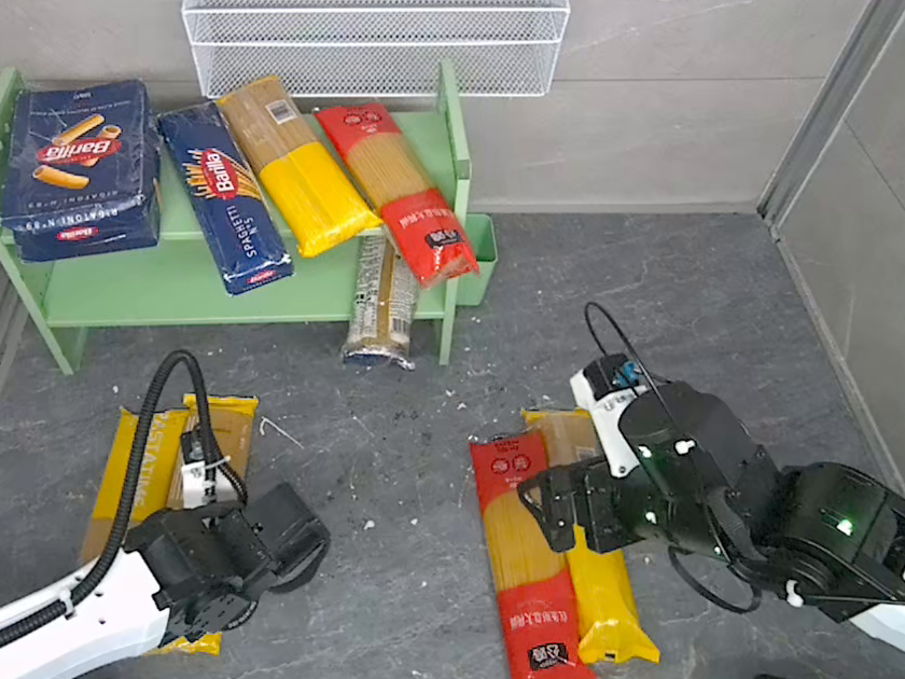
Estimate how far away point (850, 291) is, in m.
1.109
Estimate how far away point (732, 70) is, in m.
1.078
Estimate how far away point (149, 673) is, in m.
0.813
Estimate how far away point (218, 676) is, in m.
0.810
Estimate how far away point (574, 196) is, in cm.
126.1
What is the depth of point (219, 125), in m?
0.890
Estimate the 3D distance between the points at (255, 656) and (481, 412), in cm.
39.3
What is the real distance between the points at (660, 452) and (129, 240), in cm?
54.0
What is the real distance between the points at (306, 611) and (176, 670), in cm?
14.5
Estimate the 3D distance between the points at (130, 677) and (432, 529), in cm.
35.7
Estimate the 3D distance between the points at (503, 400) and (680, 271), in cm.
36.2
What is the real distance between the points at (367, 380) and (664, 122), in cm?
57.1
